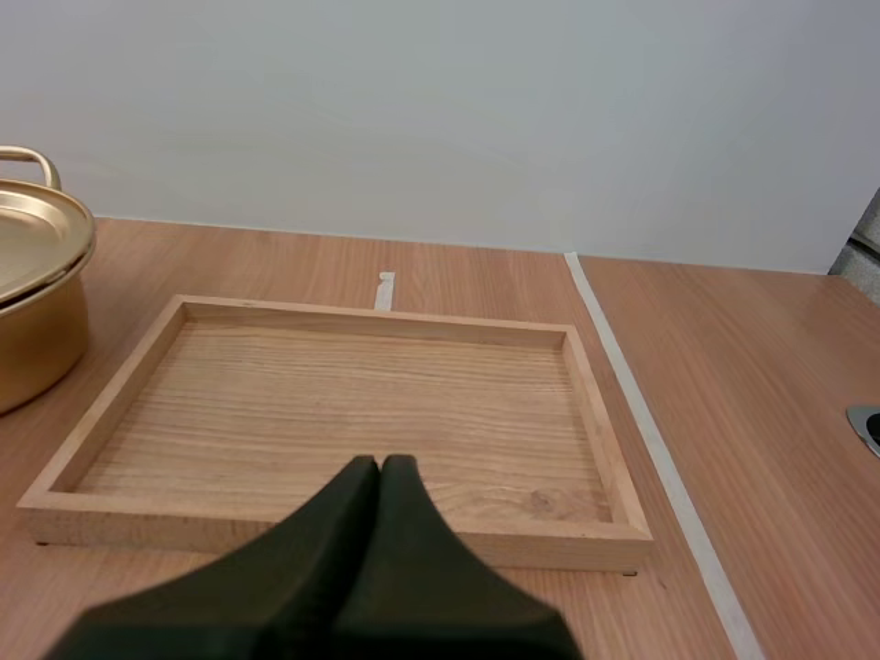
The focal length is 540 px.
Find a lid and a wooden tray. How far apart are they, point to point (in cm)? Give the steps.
Lid: pixel (47, 230), depth ≈ 29.4 cm
Wooden tray: pixel (242, 402), depth ≈ 29.4 cm
Difference across the image ≈ 14.5 cm
Depth difference = 29.4 − 29.4 = 0.0 cm
Total distance = √(difference across the image² + depth difference²) = √(14.5² + 0.0²) = 14.5 cm
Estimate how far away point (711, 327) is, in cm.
42.4
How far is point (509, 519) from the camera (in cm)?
25.1
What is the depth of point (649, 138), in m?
0.441
